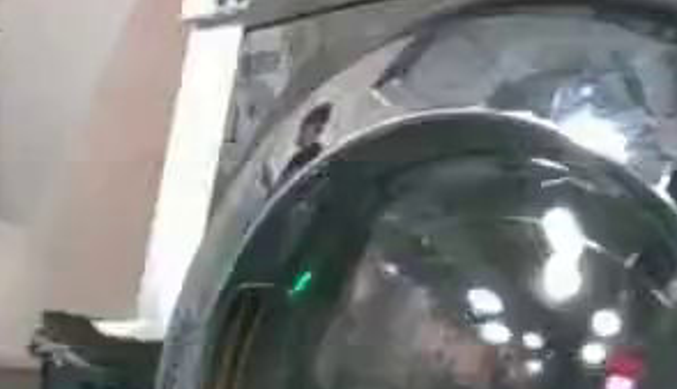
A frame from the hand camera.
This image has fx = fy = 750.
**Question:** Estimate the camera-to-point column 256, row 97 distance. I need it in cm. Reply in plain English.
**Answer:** Point column 256, row 97 sits about 62.4 cm away.

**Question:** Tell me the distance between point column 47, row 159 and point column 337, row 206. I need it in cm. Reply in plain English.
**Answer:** I get 143.7 cm.

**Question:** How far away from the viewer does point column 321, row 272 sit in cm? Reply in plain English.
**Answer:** Estimated at 53.7 cm.

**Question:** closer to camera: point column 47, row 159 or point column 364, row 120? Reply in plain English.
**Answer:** Point column 364, row 120 is closest.

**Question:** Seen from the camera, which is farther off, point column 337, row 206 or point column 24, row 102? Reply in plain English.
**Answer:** Point column 24, row 102 is more distant.

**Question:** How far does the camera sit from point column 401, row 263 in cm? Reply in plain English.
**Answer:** Estimated at 50.9 cm.

